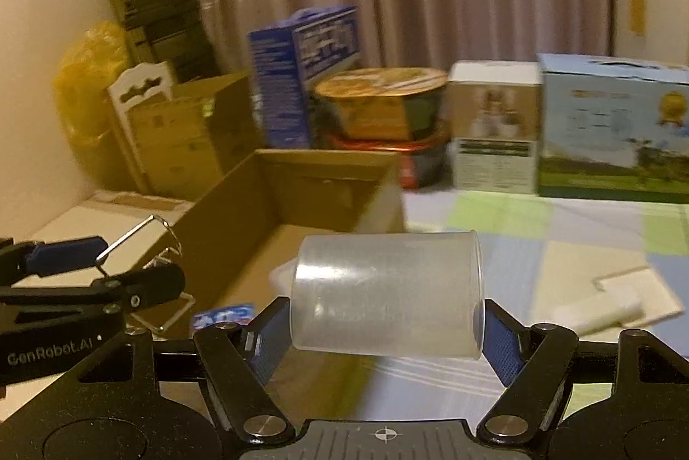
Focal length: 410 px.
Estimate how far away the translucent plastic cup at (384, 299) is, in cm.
14.0
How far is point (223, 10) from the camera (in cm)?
173.8
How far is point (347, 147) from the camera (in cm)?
64.2
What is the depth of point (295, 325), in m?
0.13
